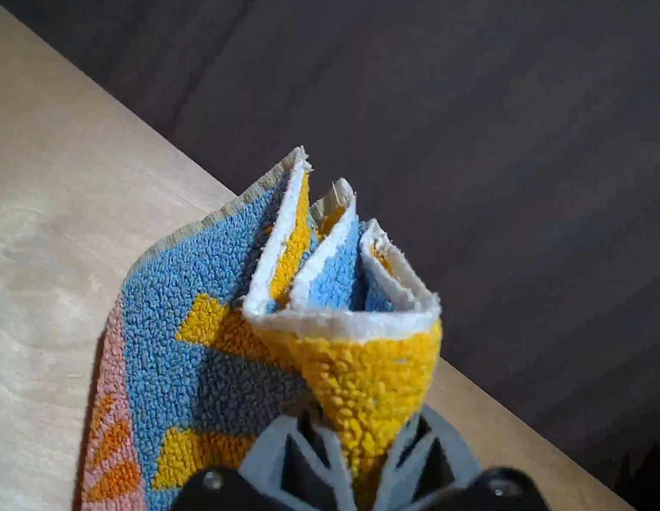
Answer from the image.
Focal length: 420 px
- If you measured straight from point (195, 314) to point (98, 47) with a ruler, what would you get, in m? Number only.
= 0.941
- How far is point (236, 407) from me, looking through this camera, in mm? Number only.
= 133
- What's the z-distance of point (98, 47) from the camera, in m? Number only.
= 0.850
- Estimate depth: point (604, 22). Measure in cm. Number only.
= 67.6
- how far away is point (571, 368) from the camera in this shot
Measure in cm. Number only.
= 102.3
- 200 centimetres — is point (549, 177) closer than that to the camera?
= Yes
